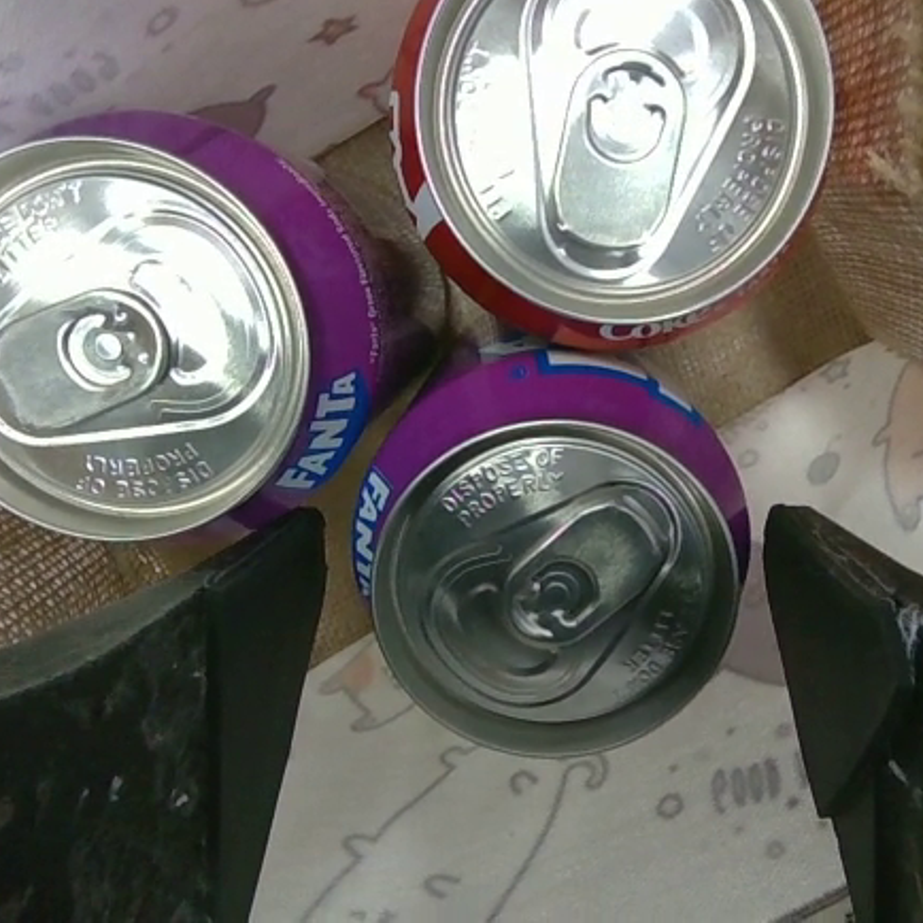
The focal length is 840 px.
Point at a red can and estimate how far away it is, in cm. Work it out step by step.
Pixel: (611, 81)
Edge pixels: (392, 125), (830, 125)
Size in the image = 830 − 392 = 438 px
Physical size ≈ 5.7 cm
Distance from the camera = focal length × physical size ÷ size in the image = 840 × 5.7 ÷ 438 = 10.9 cm
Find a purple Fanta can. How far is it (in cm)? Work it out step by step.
Pixel: (554, 530)
Edge pixels: (509, 749), (587, 357)
Size in the image = √((587 − 509)² + (749 − 357)²) = 400 px
Physical size ≈ 6.1 cm
Distance from the camera = focal length × physical size ÷ size in the image = 840 × 6.1 ÷ 400 = 12.8 cm
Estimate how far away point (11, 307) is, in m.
0.11
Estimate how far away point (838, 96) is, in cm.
10.9
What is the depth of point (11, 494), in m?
0.11
